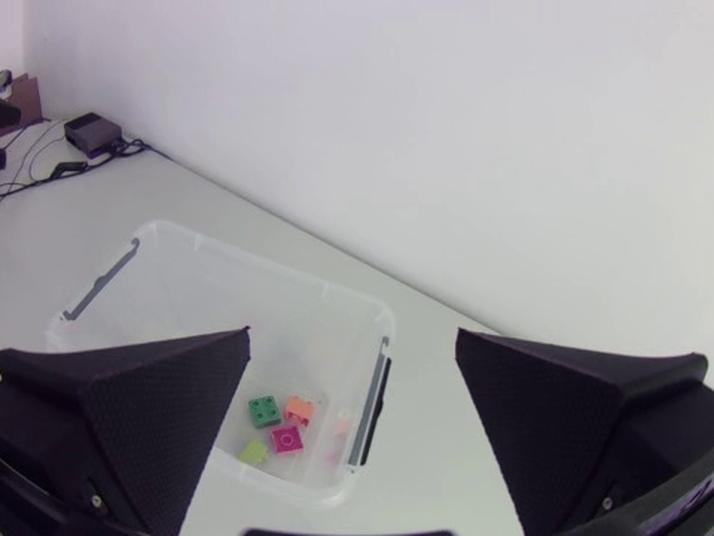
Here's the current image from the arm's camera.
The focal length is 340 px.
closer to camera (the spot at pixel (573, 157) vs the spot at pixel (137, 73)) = the spot at pixel (573, 157)
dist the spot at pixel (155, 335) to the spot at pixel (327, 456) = 0.273 m
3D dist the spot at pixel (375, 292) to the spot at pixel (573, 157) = 0.372 m
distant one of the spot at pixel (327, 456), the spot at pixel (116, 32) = the spot at pixel (116, 32)
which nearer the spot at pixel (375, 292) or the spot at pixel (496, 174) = the spot at pixel (496, 174)
